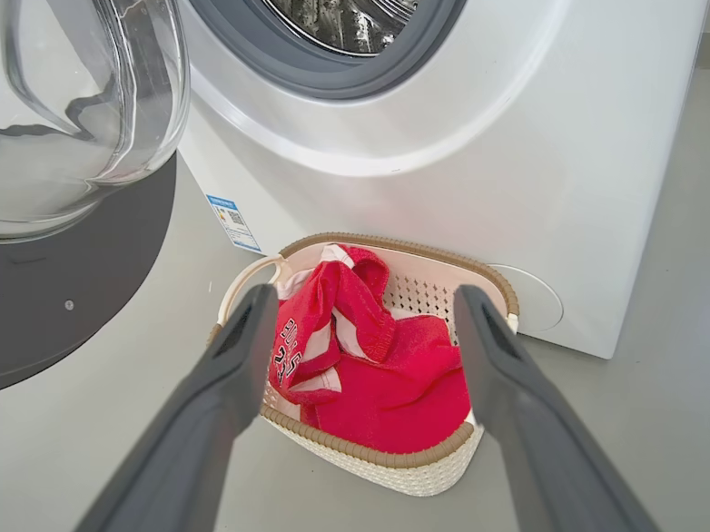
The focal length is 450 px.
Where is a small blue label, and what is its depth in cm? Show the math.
Pixel: (234, 221)
Opposite edges: (218, 197), (249, 250)
Apparent span = sqrt((249 - 218)**2 + (250 - 197)**2) = 61 px
Real span ~ 10.6 cm
Depth = focal length * real span / apparent span = 450 * 10.6 / 61 = 78.2 cm
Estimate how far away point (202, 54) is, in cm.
51.8
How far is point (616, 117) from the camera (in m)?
0.30
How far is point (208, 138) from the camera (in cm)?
59.9
